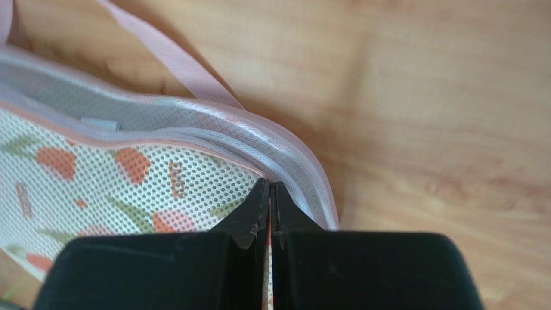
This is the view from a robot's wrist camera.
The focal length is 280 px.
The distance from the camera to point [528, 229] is 0.155 m.
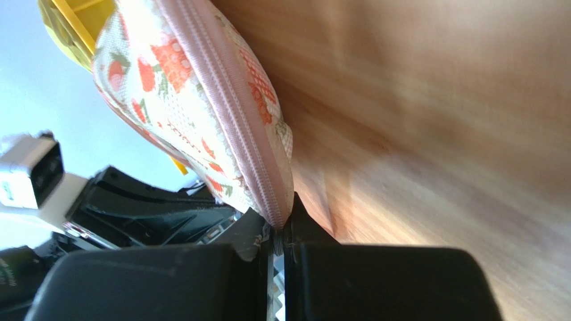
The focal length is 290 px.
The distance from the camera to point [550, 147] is 0.061 m.
